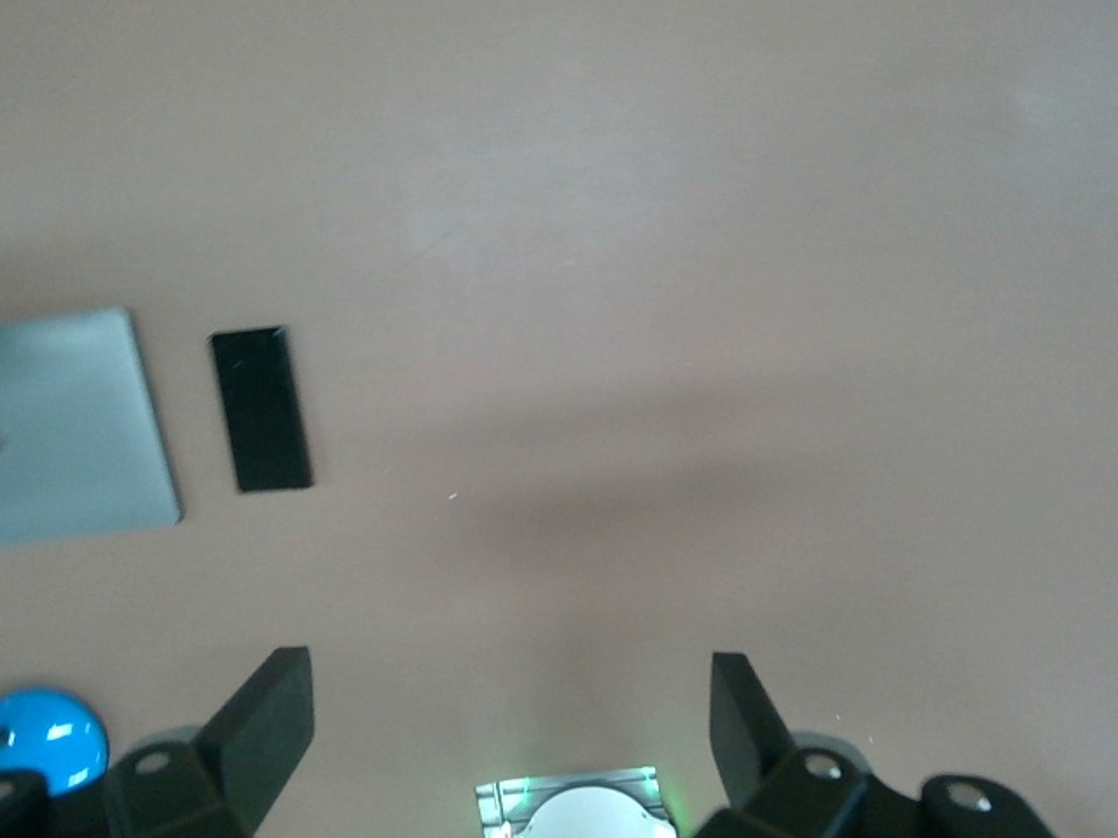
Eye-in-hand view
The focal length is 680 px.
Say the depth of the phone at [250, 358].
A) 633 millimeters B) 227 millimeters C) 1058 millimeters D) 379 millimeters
A) 633 millimeters
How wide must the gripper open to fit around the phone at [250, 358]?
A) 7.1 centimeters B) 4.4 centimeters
A) 7.1 centimeters
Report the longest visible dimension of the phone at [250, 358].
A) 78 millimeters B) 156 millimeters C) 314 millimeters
B) 156 millimeters
